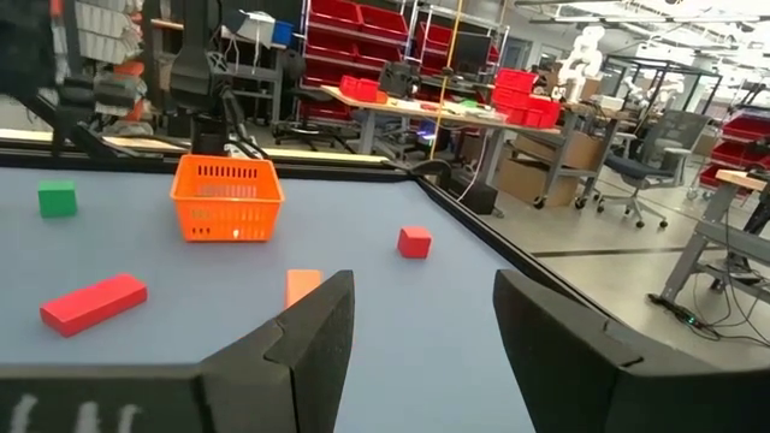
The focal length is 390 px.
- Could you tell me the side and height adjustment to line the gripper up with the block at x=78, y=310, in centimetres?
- left 23.5 centimetres and down 10.6 centimetres
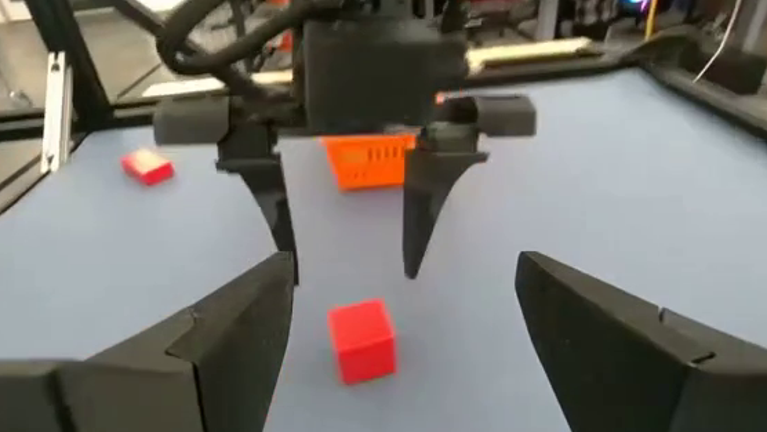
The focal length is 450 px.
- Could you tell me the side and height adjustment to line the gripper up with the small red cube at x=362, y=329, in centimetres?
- left 1.1 centimetres and down 9.5 centimetres
